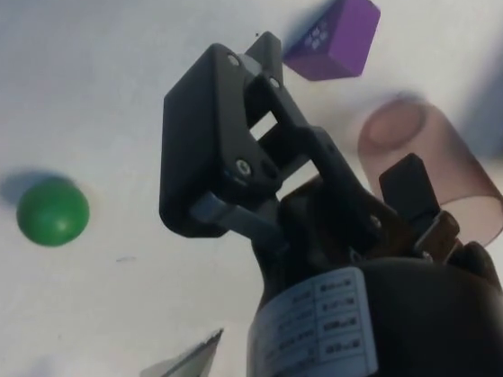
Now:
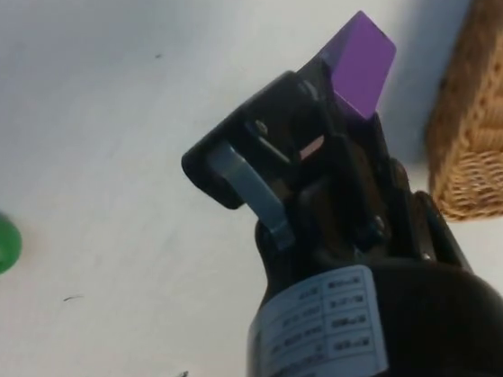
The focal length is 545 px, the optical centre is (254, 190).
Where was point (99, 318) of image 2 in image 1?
[147, 277]
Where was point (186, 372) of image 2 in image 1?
[222, 329]
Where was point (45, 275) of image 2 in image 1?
[101, 237]
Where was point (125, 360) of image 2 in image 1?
[165, 315]
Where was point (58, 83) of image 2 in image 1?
[146, 54]
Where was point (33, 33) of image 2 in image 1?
[128, 0]
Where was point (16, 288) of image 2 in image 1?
[70, 247]
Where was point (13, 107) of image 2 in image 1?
[94, 75]
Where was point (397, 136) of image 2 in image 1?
[483, 131]
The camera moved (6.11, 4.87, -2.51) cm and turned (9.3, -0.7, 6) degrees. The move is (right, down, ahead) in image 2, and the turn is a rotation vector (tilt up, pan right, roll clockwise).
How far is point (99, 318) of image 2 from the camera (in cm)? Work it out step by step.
Match in image 1: (147, 277)
Lens distortion: small
With the camera's turn undone = (147, 277) rotated by (-9.3, 0.7, -6) degrees = (164, 382)
Disparity in x = 164 − 99 = 65 px
Pixels from centre = 164 − 254 = -90 px
Depth = (focal length × move right − pixels from centre × move ahead) / disparity = (545 × 6.11 − (-90) × (-2.51)) / 65 = (3329.95 − 225.9) / 65 = 3104.05 / 65 = 47.8 cm
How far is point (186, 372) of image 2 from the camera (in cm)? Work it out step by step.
Match in image 1: (222, 329)
Lens distortion: small
With the camera's turn undone = (222, 329) rotated by (-9.3, 0.7, -6) degrees = (247, 430)
Disparity in x = 247 − 186 = 61 px
Pixels from centre = 247 − 254 = -7 px
Depth = (focal length × move right − pixels from centre × move ahead) / disparity = (545 × 6.11 − (-7) × (-2.51)) / 61 = (3329.95 − 17.57) / 61 = 3312.38 / 61 = 54.3 cm
